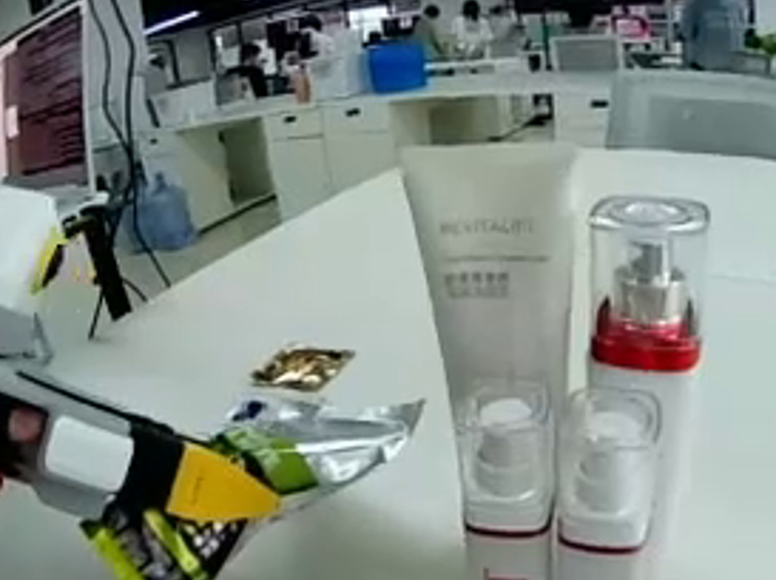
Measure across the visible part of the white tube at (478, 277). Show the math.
Actual span ≈ 4.8 cm
Opposite edges: (427, 277), (569, 277)
Apparent span = 569 - 427 = 142 px
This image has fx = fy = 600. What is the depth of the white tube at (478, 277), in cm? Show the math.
Distance = focal length · actual span / apparent span = 600 · 4.8 / 142 = 20.3 cm
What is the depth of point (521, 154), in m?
0.18
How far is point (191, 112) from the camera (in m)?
3.21
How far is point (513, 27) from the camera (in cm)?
454.9
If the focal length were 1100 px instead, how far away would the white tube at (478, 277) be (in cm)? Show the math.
Distance = focal length · actual span / apparent span = 1100 · 4.8 / 142 = 37.2 cm
